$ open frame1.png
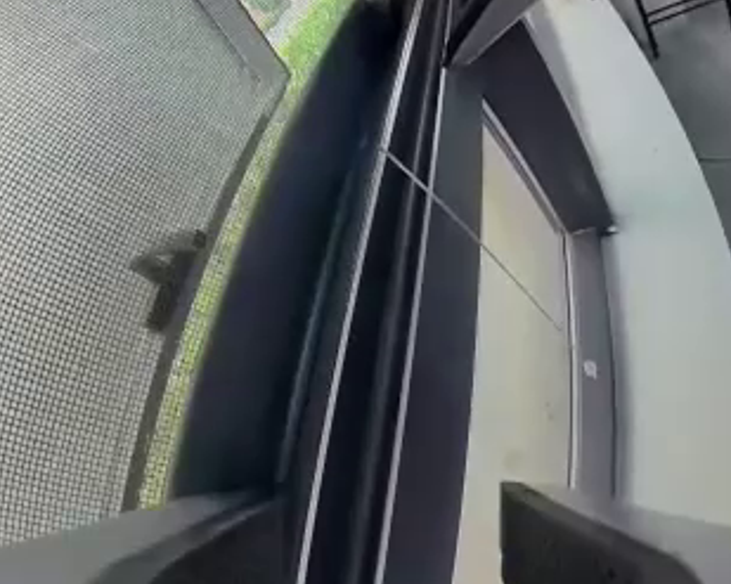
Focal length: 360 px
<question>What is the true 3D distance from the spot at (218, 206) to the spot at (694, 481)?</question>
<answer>92.2cm</answer>
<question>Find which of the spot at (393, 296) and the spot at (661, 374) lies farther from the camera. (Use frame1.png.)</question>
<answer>The spot at (661, 374)</answer>
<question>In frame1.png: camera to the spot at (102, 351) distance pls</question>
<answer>32.9cm</answer>
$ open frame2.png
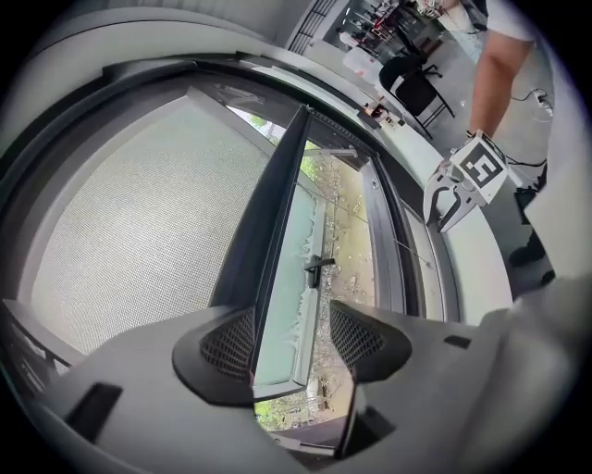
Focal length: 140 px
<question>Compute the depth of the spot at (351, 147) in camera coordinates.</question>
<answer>47.1cm</answer>
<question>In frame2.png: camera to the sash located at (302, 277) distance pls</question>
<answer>48.5cm</answer>
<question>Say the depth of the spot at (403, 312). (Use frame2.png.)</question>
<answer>20.2cm</answer>
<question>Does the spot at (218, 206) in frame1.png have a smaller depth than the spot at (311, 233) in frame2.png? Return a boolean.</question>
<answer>True</answer>
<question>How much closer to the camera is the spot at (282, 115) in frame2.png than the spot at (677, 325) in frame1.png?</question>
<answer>17.7cm</answer>
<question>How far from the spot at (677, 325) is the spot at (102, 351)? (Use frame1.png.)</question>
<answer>96.9cm</answer>
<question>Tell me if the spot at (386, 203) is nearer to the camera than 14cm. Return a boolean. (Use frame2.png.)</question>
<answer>False</answer>
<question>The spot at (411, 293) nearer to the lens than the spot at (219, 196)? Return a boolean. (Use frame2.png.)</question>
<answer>True</answer>
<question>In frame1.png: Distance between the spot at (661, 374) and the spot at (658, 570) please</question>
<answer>79.6cm</answer>
